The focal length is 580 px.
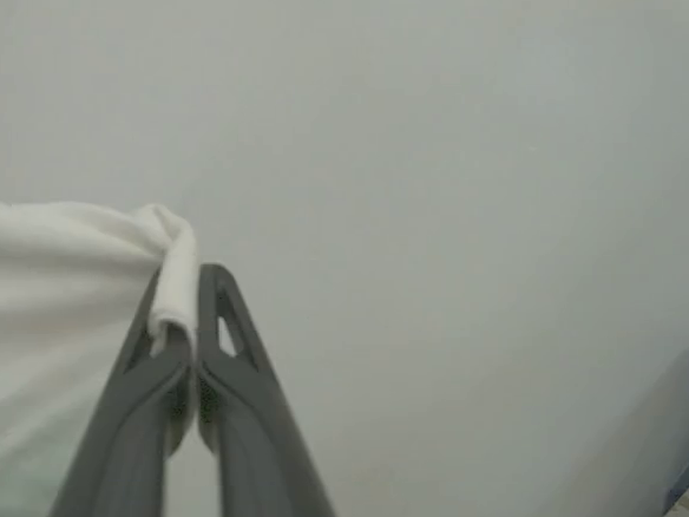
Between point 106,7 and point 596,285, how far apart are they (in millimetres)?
607

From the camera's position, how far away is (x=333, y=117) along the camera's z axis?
0.59 metres

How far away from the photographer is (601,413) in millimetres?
786

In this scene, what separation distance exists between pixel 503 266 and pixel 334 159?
227 millimetres

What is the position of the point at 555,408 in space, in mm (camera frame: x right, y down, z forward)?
(232, 170, 761)

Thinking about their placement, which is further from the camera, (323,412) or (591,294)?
(591,294)

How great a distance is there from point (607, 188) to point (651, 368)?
22.5 centimetres

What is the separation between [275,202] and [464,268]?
223 mm

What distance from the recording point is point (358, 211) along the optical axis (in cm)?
62.3

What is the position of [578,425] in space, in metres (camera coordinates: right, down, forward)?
(0.264, 0.192, 0.781)

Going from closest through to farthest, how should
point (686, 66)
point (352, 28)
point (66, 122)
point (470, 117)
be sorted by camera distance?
point (66, 122) < point (352, 28) < point (470, 117) < point (686, 66)

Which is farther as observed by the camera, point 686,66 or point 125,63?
point 686,66

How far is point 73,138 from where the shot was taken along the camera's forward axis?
0.50 meters

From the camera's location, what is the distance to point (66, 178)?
0.51 m

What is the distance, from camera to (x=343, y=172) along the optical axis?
1.991 ft

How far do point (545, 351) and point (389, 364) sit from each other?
0.18 m

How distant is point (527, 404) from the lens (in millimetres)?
751

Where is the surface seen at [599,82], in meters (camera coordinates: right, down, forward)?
(0.264, -0.188, 0.682)

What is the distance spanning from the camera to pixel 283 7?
0.55 metres

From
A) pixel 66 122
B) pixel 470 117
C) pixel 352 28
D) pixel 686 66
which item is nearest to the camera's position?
pixel 66 122

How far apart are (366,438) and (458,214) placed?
0.880 ft

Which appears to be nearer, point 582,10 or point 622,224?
point 582,10

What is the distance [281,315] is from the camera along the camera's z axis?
62.3 cm
